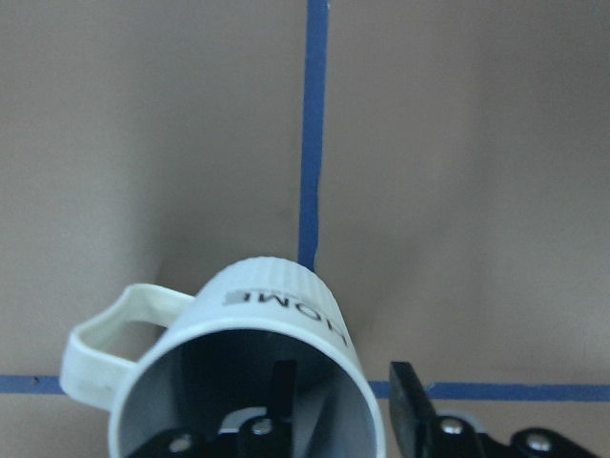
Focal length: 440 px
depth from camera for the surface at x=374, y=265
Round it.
roughly 25 centimeters

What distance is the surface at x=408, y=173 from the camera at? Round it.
roughly 24 centimeters

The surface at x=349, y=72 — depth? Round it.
roughly 23 centimeters

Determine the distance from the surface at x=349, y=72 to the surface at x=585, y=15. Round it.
roughly 13 centimeters

